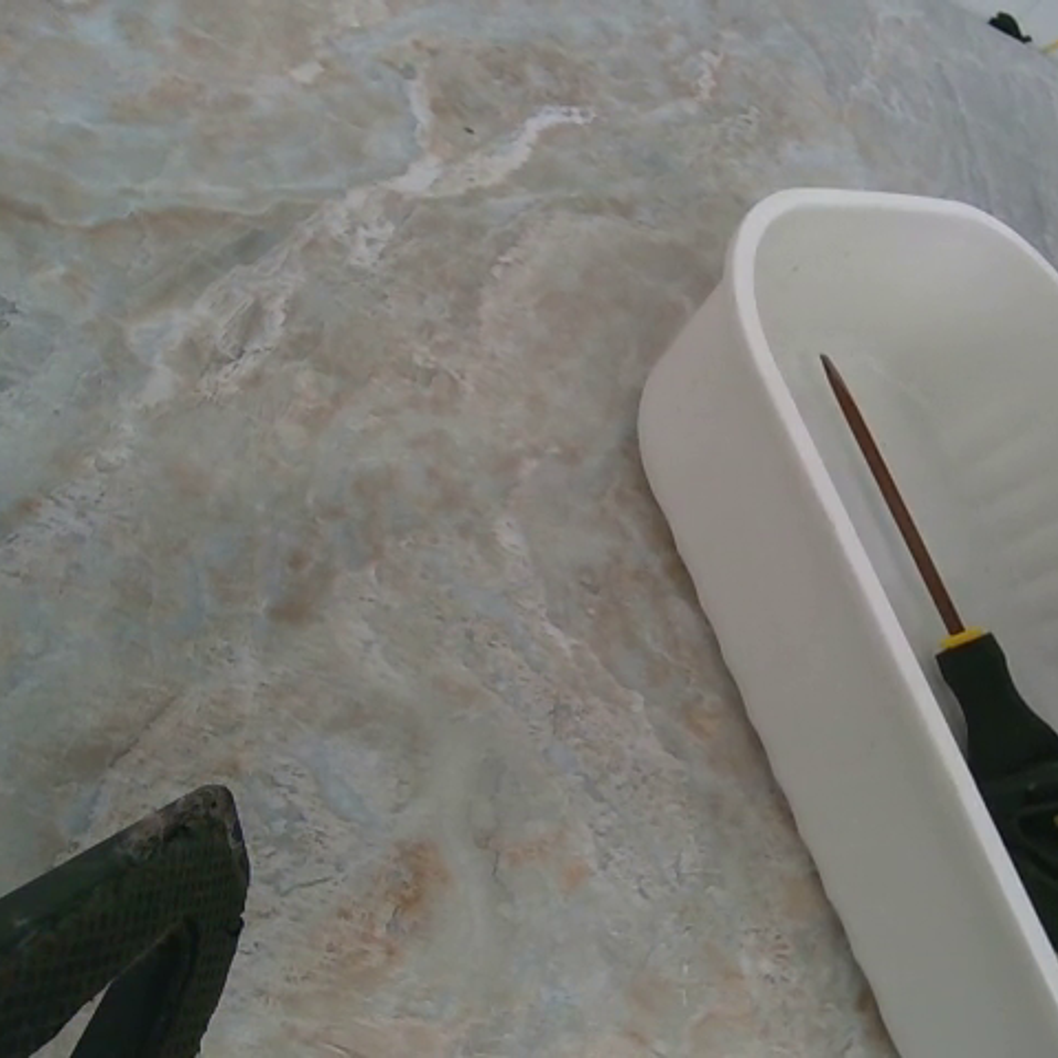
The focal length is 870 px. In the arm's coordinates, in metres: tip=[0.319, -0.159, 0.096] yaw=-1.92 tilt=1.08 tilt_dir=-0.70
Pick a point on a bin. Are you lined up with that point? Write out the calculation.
Bin: pixel (827, 728)
Spot straight below the gripper: (395, 901)
Offset right in the image: about 0.079 m
Offset up in the image: about 0.036 m
Image right, in the arm's axes = (cos(yaw), sin(yaw)) = (cos(-1.92), sin(-1.92)) = (-0.342, -0.940)
Image up, in the arm's axes = (-sin(yaw), cos(yaw)) = (0.940, -0.342)
Move = offset right * image right + offset up * image up = 0.079 * (-0.342, -0.940) + 0.036 * (0.940, -0.342) = (0.007, -0.087) m
New position = tip + move = (0.319, -0.159) + (0.007, -0.087) = (0.326, -0.246) m
Distance to move = sqrt(0.007^2 + (-0.087)^2) = 0.087 m
Lined up (within 0.02 m)? 0.087 >= 0.02, so no
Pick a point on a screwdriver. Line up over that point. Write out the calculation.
Screwdriver: pixel (964, 646)
Spot straight below the gripper: (395, 901)
Offset right in the image: about 0.149 m
Offset up in the image: about 0.075 m
Image right, in the arm's axes = (cos(yaw), sin(yaw)) = (cos(-1.92), sin(-1.92)) = (-0.342, -0.940)
Image up, in the arm's axes = (-sin(yaw), cos(yaw)) = (0.940, -0.342)
Move = offset right * image right + offset up * image up = 0.149 * (-0.342, -0.940) + 0.075 * (0.940, -0.342) = (0.020, -0.166) m
New position = tip + move = (0.319, -0.159) + (0.020, -0.166) = (0.339, -0.325) m
Distance to move = sqrt(0.020^2 + (-0.166)^2) = 0.167 m
Lined up already (within 0.02 m)? 0.167 >= 0.02, so no
